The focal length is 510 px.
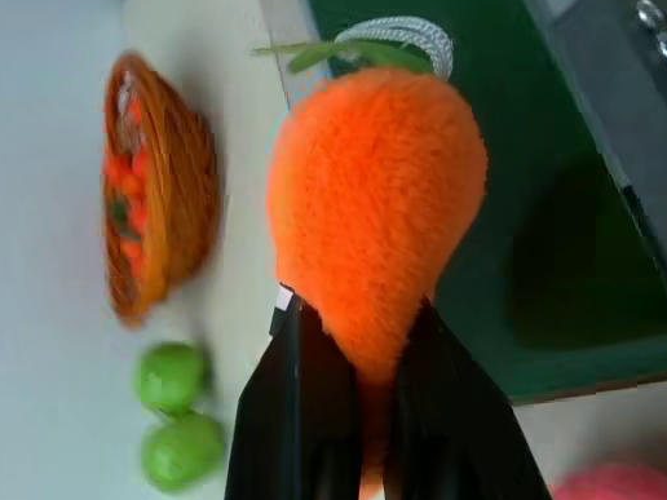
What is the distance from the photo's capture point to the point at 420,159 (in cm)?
6.6

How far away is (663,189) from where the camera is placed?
4.56 inches

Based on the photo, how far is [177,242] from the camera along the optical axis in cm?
41.9

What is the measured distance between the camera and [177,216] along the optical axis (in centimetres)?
40.9

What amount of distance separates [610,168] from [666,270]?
27mm

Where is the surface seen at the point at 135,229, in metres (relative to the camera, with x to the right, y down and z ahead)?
(-0.202, -0.021, 0.507)

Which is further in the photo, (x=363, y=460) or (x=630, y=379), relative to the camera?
(x=630, y=379)

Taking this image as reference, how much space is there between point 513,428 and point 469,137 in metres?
0.039

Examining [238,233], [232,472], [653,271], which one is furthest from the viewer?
[238,233]

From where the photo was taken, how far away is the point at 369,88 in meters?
0.069

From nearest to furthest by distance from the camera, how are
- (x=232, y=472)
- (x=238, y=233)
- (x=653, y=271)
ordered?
(x=232, y=472) → (x=653, y=271) → (x=238, y=233)

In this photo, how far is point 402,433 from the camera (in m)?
0.063

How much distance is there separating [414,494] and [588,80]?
0.110m

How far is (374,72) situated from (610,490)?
156 millimetres

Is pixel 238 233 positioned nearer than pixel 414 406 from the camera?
No

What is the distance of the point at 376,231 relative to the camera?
65 mm

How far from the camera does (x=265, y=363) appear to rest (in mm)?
68

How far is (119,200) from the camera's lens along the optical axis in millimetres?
545

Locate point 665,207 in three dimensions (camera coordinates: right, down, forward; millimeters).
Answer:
(73, -9, 115)

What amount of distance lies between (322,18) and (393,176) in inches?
6.88

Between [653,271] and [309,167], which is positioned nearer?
[309,167]

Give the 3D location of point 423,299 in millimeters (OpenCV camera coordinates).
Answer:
(13, 7, 74)

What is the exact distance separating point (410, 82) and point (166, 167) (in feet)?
1.157
